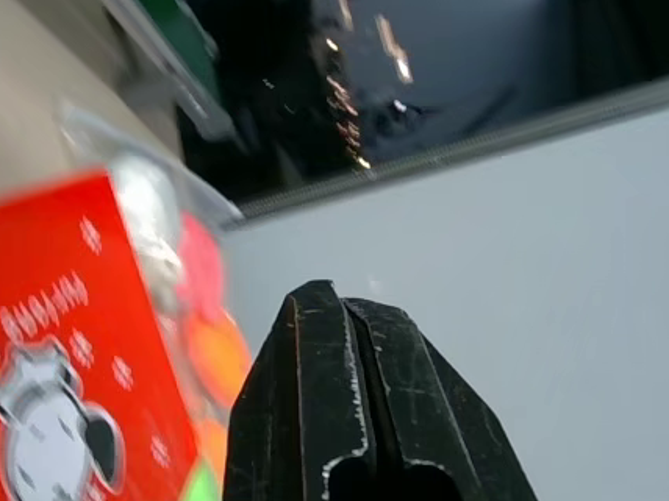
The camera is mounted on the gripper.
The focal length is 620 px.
Between point [3, 394] and point [161, 415], how far is it, in centimeters?
9.4 centimetres
Could you check if point [157, 454] is closer to the camera than 50 centimetres? Yes or no?
yes
Let me know whether point [93, 241] is farther from the camera than 16 centimetres. Yes or no?
yes
Which object lies further away from the lens, point [161, 415] or point [105, 456]?
point [161, 415]
